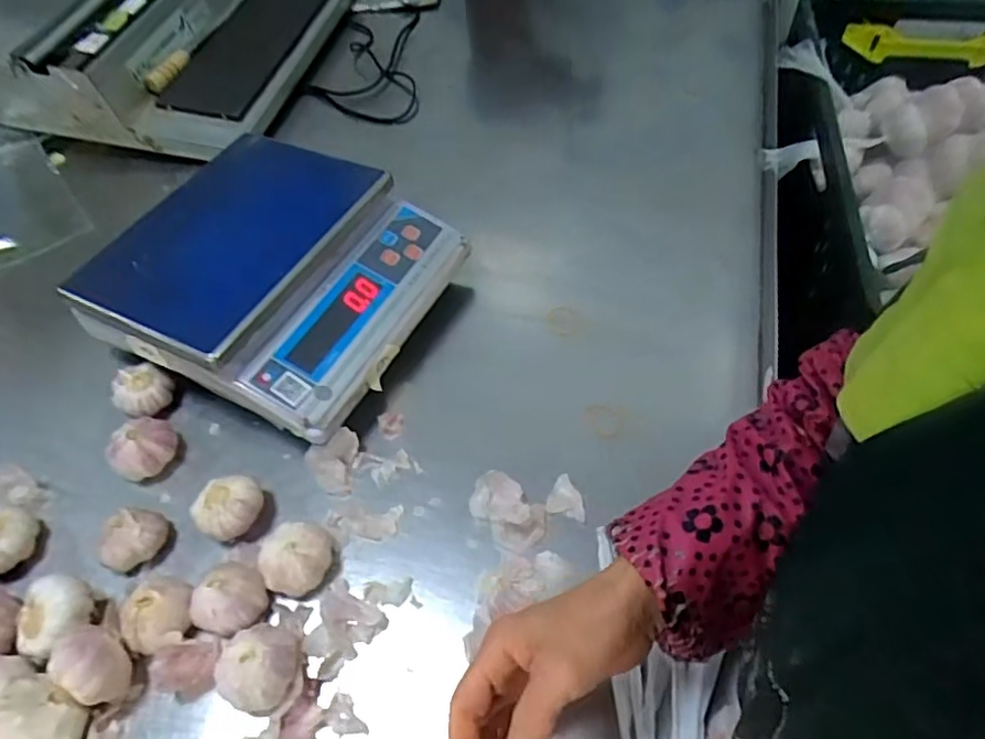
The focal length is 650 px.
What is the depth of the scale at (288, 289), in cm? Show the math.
Opposite edges: (127, 227), (379, 390)
Real size ~ 31.5 cm
Apparent size = sqrt((379 - 127)**2 + (390 - 227)**2) = 300 px
Distance from the camera = focal length * real size / apparent size = 650 * 31.5 / 300 = 68.2 cm
